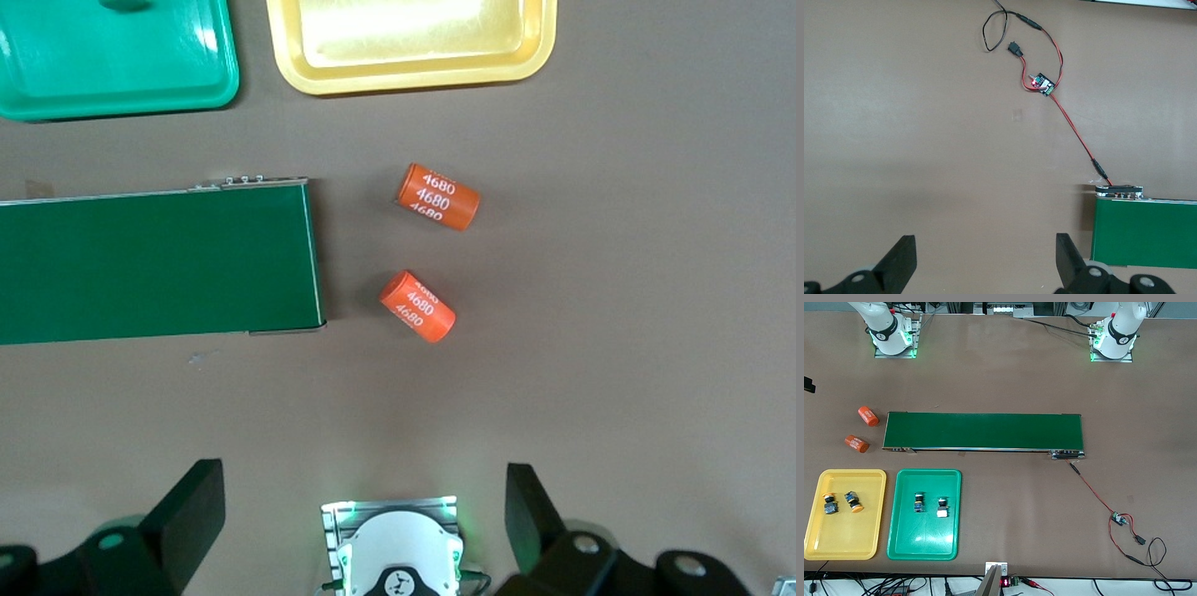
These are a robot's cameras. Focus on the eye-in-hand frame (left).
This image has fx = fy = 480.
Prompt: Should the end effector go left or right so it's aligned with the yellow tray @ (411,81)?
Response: Right.

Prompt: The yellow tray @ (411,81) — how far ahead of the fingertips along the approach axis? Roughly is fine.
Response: ~33 centimeters.

